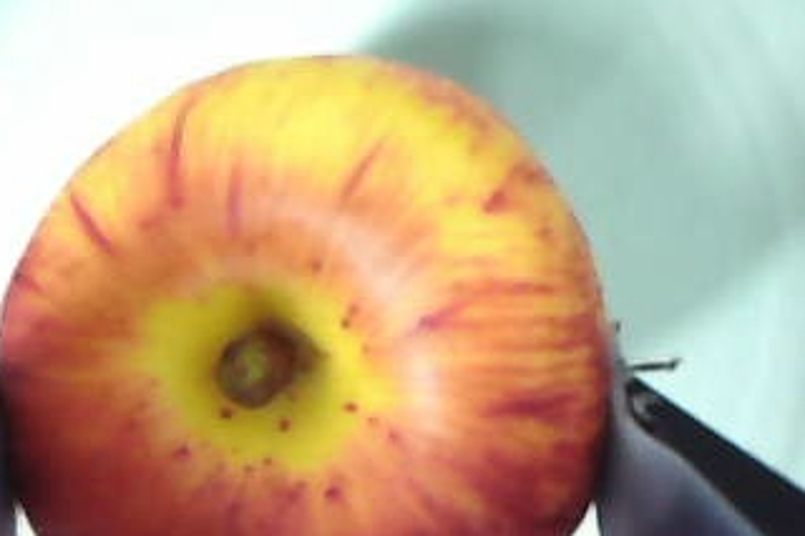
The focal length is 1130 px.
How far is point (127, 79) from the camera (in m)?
0.193
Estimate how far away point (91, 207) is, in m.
0.116
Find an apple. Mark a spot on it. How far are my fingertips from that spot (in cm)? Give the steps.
Where the fingertips would meet: at (310, 391), depth ~ 13.4 cm
Apple: at (305, 346), depth ~ 11.1 cm
Forward = object depth - fingertip depth = 11.1 - 13.4 = -2.3 cm
Right of the fingertips ~ -0.1 cm
Down from the fingertips ~ -0.9 cm
Total distance = sqrt(forward**2 + right**2 + down**2) = sqrt((-2.3)**2 + (-0.1)**2 + (-0.9)**2) = 2.5 cm
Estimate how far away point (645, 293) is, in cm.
18.6
